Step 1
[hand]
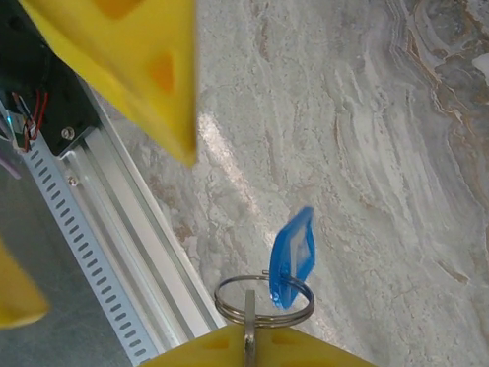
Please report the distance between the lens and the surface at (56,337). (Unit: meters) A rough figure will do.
0.45m.
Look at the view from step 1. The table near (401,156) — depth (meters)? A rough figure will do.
0.29m.
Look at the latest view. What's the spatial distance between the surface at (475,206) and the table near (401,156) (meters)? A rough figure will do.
0.06m.
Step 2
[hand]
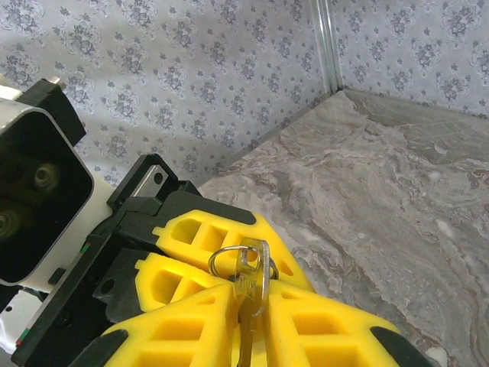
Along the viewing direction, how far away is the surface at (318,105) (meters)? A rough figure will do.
0.80m.
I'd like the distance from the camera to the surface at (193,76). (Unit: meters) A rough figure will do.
0.65m.
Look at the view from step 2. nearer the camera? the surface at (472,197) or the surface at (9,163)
The surface at (9,163).
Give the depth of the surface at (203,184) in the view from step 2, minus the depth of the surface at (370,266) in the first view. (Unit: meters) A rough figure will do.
0.47m.
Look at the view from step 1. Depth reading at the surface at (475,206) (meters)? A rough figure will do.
0.27m.
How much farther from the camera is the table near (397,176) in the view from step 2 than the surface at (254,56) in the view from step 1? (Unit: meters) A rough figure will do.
0.20m.
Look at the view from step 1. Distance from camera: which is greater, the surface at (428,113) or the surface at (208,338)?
The surface at (428,113).
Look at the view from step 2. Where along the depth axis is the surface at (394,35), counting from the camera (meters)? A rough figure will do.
0.64m.
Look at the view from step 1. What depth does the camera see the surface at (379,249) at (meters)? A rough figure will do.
0.30m.
